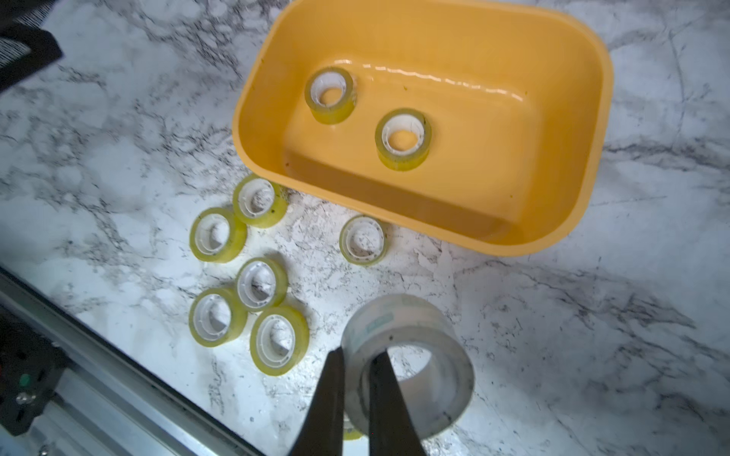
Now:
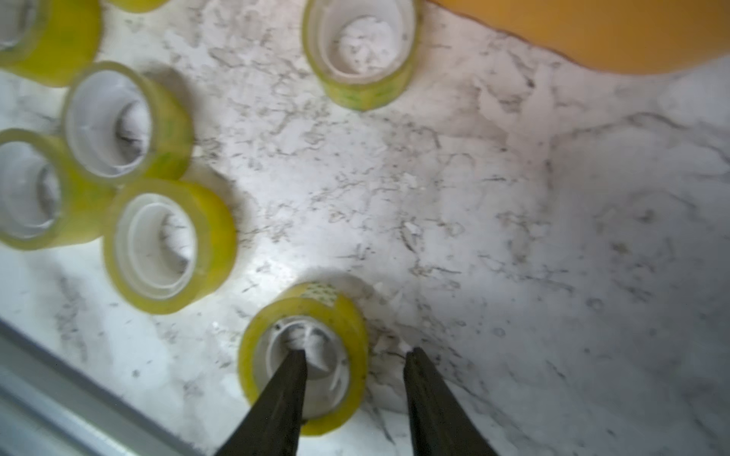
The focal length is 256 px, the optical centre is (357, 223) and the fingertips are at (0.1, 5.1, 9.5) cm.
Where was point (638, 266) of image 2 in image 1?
[506, 334]
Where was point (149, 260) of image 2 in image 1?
[267, 347]
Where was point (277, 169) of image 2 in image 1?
[328, 296]
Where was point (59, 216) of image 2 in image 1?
[228, 328]
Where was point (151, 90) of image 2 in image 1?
[275, 267]
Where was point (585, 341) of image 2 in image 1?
[490, 377]
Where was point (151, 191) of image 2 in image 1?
[274, 313]
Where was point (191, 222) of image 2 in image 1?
[292, 327]
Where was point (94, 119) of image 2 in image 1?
[246, 280]
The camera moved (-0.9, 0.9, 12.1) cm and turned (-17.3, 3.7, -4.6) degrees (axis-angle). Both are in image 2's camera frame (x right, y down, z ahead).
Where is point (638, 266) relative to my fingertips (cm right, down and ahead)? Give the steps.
Match in image 1: (506, 334)
Lens distortion: small
Without the rotation = (506, 334) rotated by (17.3, -3.7, 4.6) degrees = (468, 258)
Shift in x = 468 − 638 = -170 px
Pixels from centre = 468 − 357 = 111 px
Depth = (focal length × move right − pixels from centre × move ahead) / shift = (256 × (-0.9) − 111 × 12.1) / (-170) = (-230.4 − 1343.1) / (-170) = -1573.5 / (-170) = 9.3 cm
Right of the camera = (x − centre x) × depth / focal length = (638 − 357) × 9.3 / 256 = 10.2 cm
Down from the camera = (y − centre y) × depth / focal length = (266 − 223) × 9.3 / 256 = 1.6 cm
From the fingertips = (right, down, depth) − fingertips = (10.2, 1.6, 9.3) − (0.1, 5.1, 9.5) = (10.1, -3.5, -0.2) cm
Would closing now pinch that exact spot? no
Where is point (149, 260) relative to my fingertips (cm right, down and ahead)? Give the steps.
Match in image 1: (267, 347)
Lens distortion: small
Without the rotation = (267, 347) rotated by (17.3, -3.7, 4.6) degrees = (251, 256)
Shift in x = 251 − 149 = 102 px
Pixels from centre = 251 − 357 = -106 px
Depth = (focal length × move right − pixels from centre × move ahead) / shift = (256 × (-0.9) − (-106) × 12.1) / 102 = (-230.4 − (-1282.6)) / 102 = 1052.2 / 102 = 10.3 cm
Right of the camera = (x − centre x) × depth / focal length = (149 − 357) × 10.3 / 256 = -8.4 cm
Down from the camera = (y − centre y) × depth / focal length = (260 − 223) × 10.3 / 256 = 1.5 cm
From the fingertips = (right, down, depth) − fingertips = (-8.4, 1.5, 10.3) − (0.1, 5.1, 9.5) = (-8.5, -3.6, 0.8) cm
Would closing now pinch that exact spot? no
